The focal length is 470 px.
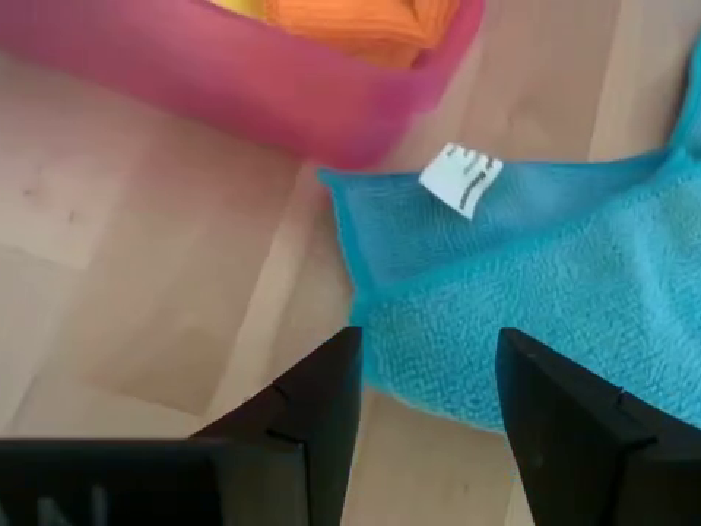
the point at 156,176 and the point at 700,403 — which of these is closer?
the point at 700,403

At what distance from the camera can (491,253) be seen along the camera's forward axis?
0.133 m

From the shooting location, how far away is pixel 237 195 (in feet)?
0.519

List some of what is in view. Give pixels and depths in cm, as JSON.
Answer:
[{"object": "white tag", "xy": [460, 178], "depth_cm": 15.1}]

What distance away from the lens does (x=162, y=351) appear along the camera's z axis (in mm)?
145

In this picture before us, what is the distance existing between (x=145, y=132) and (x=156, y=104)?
0.010 metres

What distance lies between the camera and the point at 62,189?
154 mm

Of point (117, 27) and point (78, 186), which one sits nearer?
point (117, 27)

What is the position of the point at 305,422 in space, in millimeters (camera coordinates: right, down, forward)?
(-6, 21, 63)

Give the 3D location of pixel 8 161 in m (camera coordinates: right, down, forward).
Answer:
(-0.105, -0.031, 0.155)

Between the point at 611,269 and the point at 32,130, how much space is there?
0.182 meters

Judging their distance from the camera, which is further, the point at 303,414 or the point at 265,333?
the point at 265,333

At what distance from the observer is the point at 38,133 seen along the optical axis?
15.8 cm

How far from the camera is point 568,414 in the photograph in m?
0.066

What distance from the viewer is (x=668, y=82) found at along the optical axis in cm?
18.4

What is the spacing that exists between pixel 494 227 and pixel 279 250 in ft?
0.229

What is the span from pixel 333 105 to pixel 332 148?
0.077ft

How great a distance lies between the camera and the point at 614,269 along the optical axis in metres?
0.128
